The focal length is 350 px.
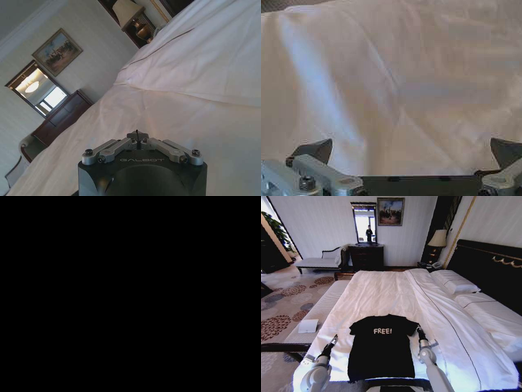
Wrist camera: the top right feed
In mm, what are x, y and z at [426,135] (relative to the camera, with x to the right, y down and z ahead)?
(40, 41, 400)

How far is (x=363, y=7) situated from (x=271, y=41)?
16.1 centimetres

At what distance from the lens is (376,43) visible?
0.414m

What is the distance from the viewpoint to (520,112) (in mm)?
572

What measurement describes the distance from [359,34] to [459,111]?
0.170 meters

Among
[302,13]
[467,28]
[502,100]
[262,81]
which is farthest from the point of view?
[467,28]

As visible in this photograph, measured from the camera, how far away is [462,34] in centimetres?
63.0

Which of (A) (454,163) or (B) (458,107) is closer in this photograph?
(A) (454,163)

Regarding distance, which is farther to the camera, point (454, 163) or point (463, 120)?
point (463, 120)

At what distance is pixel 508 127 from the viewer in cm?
51.1

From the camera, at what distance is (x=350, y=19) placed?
1.327 feet

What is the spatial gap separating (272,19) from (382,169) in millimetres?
179

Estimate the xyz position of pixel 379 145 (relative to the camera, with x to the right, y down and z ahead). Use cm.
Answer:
(-1.1, 4.6, 34.4)

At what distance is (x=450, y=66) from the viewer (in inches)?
20.32

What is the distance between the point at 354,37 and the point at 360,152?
5.51 inches

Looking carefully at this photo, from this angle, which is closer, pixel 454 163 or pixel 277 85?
pixel 277 85

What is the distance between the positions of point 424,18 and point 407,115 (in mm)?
209

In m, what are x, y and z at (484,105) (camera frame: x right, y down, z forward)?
(0.137, 0.011, 0.516)

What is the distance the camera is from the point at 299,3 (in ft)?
2.455

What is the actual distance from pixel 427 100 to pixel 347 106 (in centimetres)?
13.6

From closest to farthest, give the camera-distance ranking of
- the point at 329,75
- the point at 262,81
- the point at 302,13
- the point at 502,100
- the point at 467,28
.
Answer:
the point at 262,81 < the point at 329,75 < the point at 302,13 < the point at 502,100 < the point at 467,28

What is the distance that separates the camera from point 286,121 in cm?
28.6

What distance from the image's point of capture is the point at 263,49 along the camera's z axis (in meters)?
0.305
